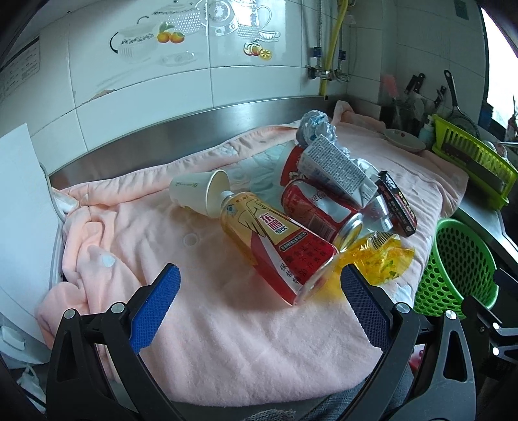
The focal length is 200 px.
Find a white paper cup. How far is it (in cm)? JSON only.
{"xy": [201, 191], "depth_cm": 27.0}
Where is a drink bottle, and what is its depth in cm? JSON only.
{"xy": [278, 246], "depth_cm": 18.4}
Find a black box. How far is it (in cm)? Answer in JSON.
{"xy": [398, 204], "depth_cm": 26.2}
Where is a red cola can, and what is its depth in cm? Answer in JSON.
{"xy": [320, 210], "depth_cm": 23.7}
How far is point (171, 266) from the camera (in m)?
0.103
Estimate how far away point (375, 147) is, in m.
0.535
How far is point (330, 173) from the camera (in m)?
0.238
